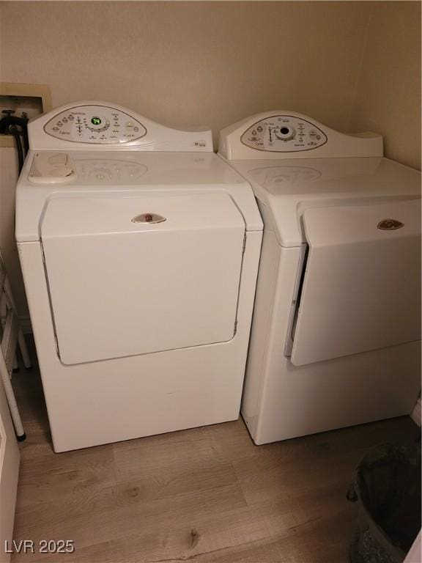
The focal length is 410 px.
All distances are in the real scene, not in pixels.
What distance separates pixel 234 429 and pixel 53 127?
1.30 m

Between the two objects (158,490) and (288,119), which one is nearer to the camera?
(158,490)

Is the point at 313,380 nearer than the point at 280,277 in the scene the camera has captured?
No

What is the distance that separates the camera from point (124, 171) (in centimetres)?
135

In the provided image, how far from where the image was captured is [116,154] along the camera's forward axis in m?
1.51

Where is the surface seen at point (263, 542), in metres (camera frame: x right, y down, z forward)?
(0.16, 0.79, 1.25)

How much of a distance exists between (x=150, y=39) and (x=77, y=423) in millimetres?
1442

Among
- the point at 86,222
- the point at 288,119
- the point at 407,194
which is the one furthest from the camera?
the point at 288,119

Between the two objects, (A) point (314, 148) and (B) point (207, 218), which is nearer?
(B) point (207, 218)

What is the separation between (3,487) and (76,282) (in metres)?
0.59

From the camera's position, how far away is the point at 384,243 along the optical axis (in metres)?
1.21

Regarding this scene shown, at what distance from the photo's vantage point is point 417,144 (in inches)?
62.4

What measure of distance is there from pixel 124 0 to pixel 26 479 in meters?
1.72

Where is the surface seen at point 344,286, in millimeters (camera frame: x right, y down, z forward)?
(398, 14, 1229)

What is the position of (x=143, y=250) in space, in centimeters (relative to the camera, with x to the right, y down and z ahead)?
(-19, -9, 116)

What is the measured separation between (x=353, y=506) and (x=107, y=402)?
0.89m

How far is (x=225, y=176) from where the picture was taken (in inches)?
54.6

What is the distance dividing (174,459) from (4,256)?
1129 millimetres

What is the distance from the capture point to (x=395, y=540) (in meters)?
1.19

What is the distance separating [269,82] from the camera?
1804 millimetres

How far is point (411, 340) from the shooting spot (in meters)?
1.47

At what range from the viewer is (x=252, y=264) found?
4.27 feet

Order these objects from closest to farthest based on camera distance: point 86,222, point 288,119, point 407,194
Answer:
point 86,222
point 407,194
point 288,119
